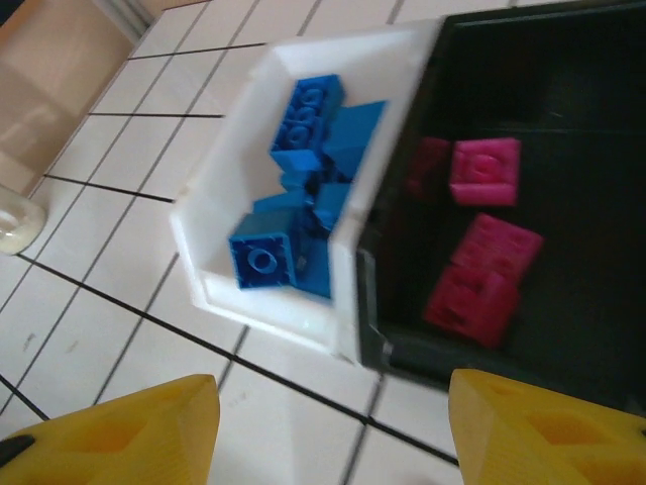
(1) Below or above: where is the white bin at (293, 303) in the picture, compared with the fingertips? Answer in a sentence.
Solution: In the picture, the white bin at (293, 303) is above the fingertips.
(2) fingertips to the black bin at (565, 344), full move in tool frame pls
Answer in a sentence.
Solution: Using the gripper's own axes, the move from the fingertips to the black bin at (565, 344) is 11.1 cm right, 5.1 cm down and 7.7 cm forward.
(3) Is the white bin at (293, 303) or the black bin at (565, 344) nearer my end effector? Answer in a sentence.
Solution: Given the white bin at (293, 303) and the black bin at (565, 344), the closer one to the gripper is the white bin.
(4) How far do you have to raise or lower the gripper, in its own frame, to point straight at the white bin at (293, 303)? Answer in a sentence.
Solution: The up/down offset of the white bin at (293, 303) from the tool axis, in the end effector's frame, is 4.7 cm down.
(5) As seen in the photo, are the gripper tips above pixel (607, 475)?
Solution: Yes.
